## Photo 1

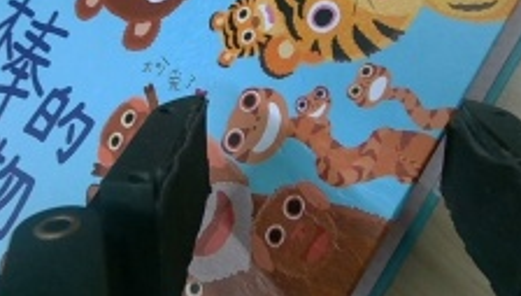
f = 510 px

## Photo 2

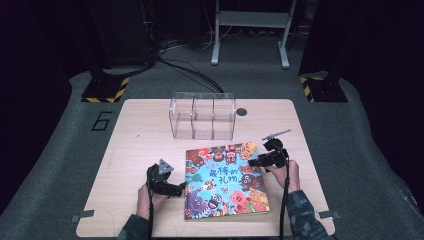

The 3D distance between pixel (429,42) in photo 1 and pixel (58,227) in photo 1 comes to 0.073 metres.
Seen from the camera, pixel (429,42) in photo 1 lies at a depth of 0.097 metres.
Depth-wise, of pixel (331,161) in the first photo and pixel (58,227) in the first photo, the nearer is pixel (58,227) in the first photo.
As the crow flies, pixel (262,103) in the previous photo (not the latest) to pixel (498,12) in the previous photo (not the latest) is 0.055 metres.
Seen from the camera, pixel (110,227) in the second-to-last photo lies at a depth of 0.072 metres.
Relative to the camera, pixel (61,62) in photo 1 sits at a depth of 0.169 metres.
